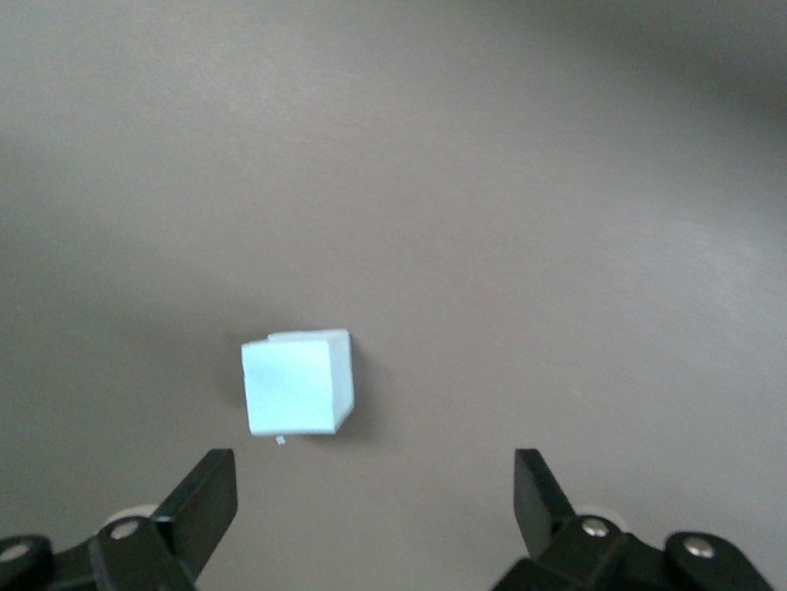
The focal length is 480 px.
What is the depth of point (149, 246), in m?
0.39
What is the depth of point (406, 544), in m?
0.38
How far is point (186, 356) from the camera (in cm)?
38.8
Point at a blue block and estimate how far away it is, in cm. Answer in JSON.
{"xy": [299, 383], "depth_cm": 31.6}
